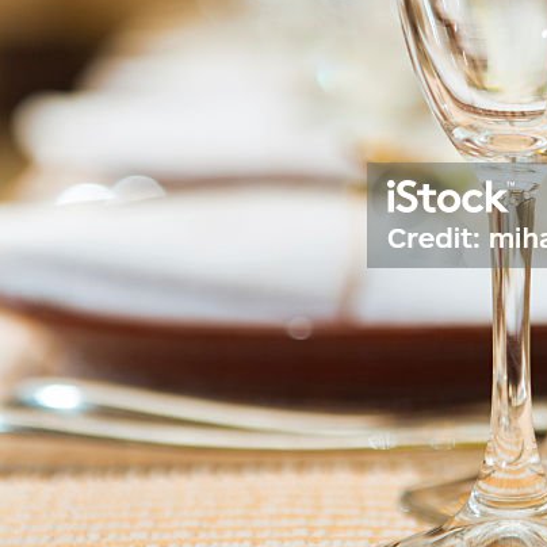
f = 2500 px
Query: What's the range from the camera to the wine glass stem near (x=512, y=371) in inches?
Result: 16.6 inches.
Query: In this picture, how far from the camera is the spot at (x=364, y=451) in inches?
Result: 19.2 inches.
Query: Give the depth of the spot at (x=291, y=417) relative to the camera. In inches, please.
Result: 19.7 inches.
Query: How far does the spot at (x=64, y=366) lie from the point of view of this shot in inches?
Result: 20.6 inches.
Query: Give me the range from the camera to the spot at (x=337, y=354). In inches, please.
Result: 20.1 inches.
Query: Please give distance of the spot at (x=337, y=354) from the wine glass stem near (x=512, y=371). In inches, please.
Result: 3.7 inches.
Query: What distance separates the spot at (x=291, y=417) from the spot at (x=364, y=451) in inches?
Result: 0.8 inches.
